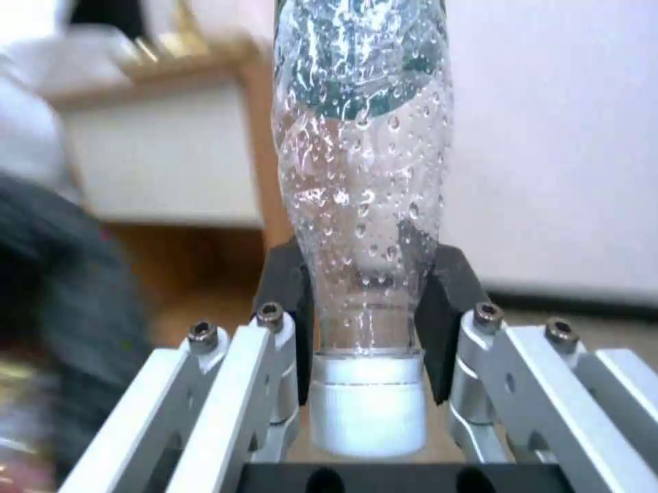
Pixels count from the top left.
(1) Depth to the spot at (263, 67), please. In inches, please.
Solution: Maybe 16.9 inches.
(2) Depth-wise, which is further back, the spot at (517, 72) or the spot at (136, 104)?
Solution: The spot at (517, 72) lies farther out.
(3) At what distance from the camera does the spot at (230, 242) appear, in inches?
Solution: I'd say 35.6 inches.
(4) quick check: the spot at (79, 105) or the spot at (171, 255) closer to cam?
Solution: The spot at (79, 105) is the nearer one.
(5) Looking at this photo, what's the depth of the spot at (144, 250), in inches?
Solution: It's about 27.2 inches away.
